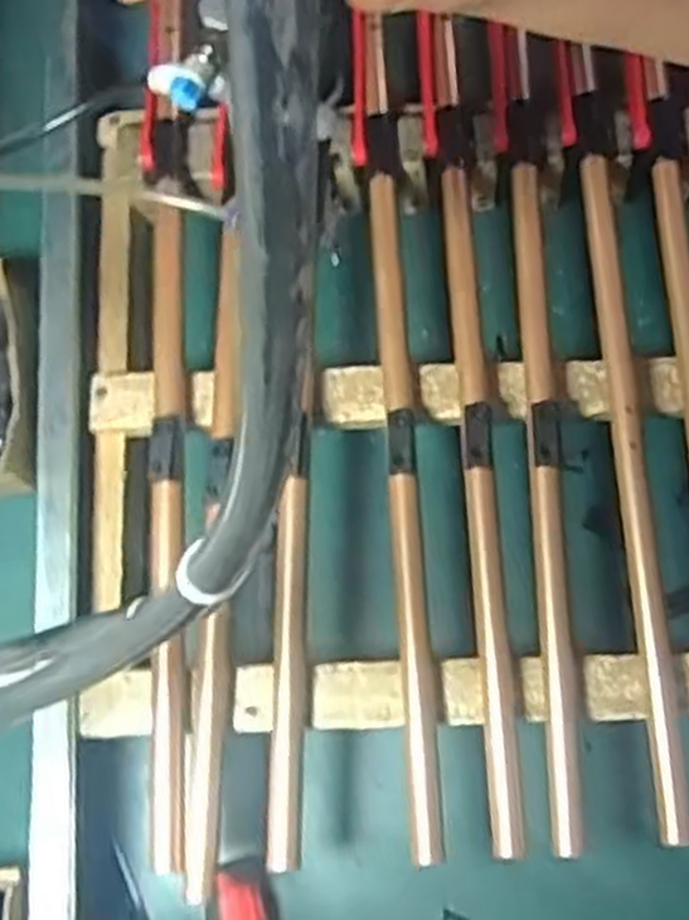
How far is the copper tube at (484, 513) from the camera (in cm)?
52.9
